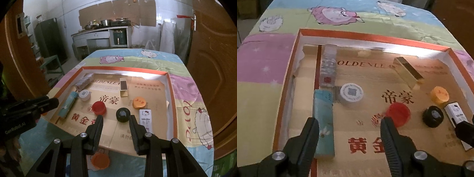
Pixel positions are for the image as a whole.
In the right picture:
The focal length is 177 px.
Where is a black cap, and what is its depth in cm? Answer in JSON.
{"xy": [433, 116], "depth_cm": 21.2}
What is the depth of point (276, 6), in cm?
40.9
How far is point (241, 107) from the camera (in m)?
0.187
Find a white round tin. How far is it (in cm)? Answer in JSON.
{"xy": [351, 94], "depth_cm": 21.3}
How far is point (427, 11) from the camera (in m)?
0.585
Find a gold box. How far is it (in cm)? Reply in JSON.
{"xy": [408, 71], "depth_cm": 25.6}
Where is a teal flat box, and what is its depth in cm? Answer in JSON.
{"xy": [324, 122], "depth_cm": 18.2}
